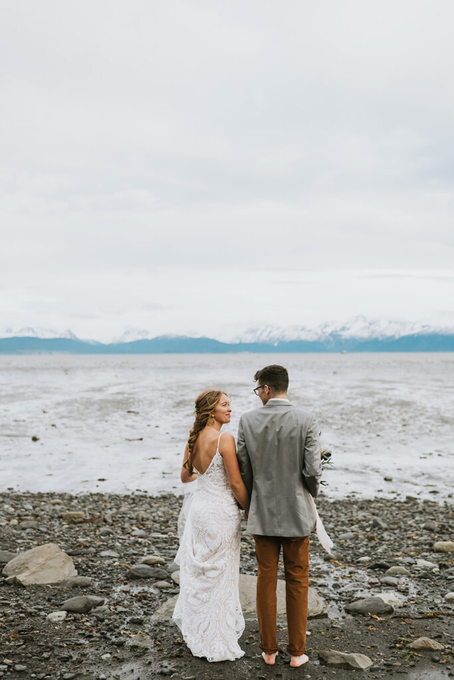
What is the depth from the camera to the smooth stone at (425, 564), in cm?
941.4
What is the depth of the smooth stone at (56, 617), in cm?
710.9
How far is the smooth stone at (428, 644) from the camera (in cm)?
639.5
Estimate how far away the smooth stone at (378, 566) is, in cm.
943.8
